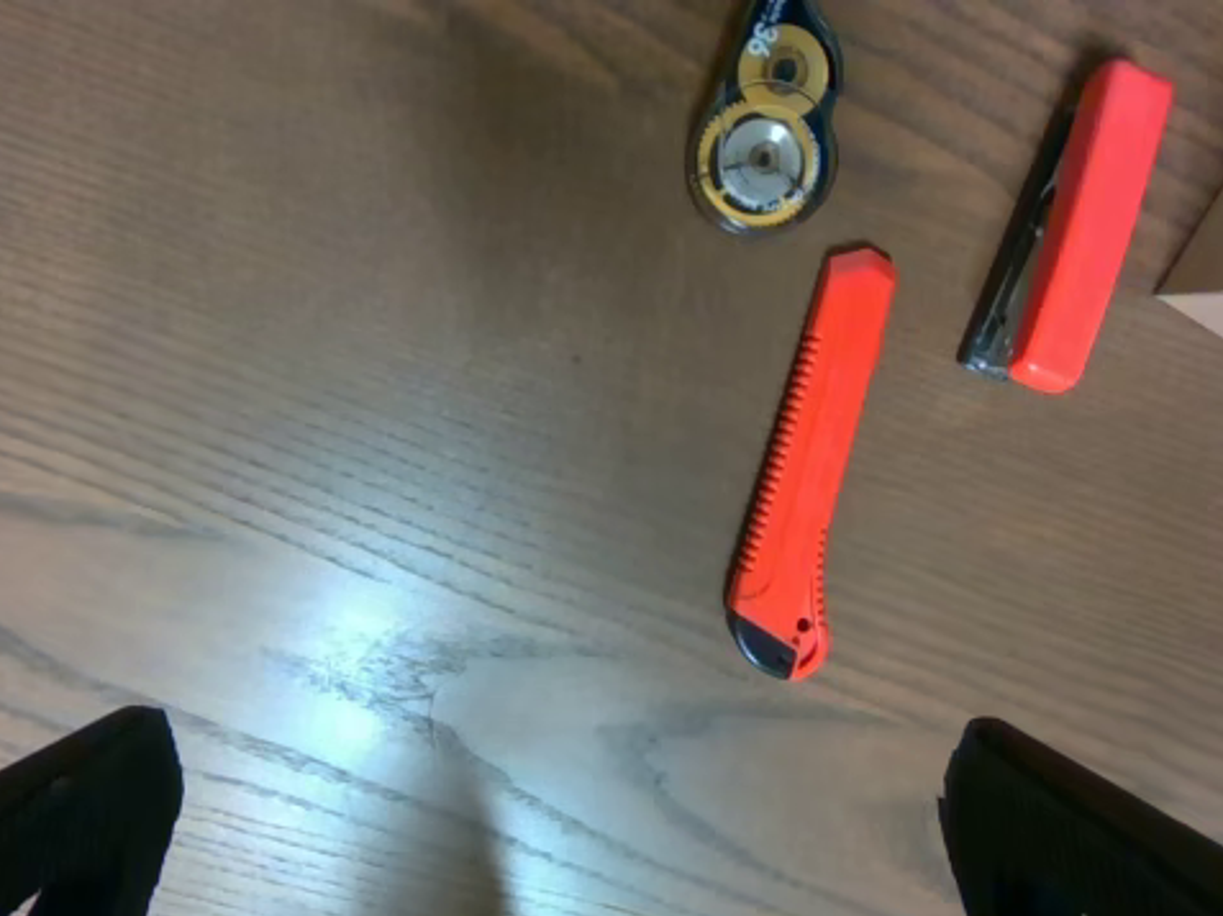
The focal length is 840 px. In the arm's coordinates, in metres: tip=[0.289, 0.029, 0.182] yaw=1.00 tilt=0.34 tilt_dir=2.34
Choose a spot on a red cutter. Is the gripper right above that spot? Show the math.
Red cutter: at (775, 588)
Going straight down, the gripper lands at: (507, 490)
Gap right in the picture ≈ 0.092 m
Gap up in the picture ≈ -0.032 m
Picture right, in the arm's axes = (cos(yaw), sin(yaw)) = (cos(1.00), sin(1.00)) = (0.540, 0.841)
Picture up, in the arm's axes = (-sin(yaw), cos(yaw)) = (-0.841, 0.540)
Move = gap right × picture right + gap up × picture up = 0.092 × (0.540, 0.841) + (-0.032) × (-0.841, 0.540) = (0.077, 0.060) m
Target = tip + move = (0.289, 0.029) + (0.077, 0.060) = (0.366, 0.089) m
Distance to move = √(0.077² + 0.060²) = 0.098 m
Lined up (within 0.02 m)? 0.098 ≥ 0.02, so no
